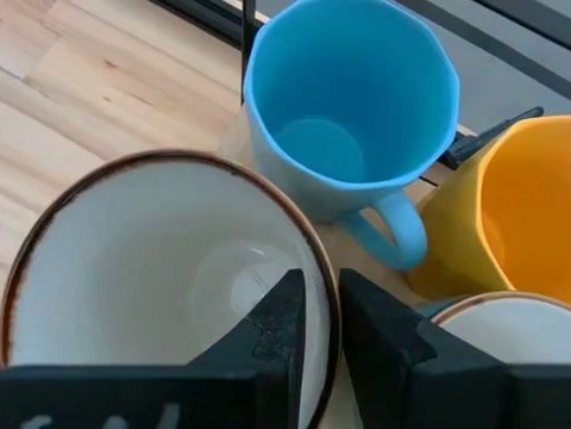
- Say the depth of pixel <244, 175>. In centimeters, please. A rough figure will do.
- 11cm
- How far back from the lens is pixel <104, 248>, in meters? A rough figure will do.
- 0.12m
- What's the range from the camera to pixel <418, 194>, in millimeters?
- 252mm
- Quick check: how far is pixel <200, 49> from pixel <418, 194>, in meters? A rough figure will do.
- 0.20m
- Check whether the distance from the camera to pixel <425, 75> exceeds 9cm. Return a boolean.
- True
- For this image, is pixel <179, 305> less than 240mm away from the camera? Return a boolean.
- True
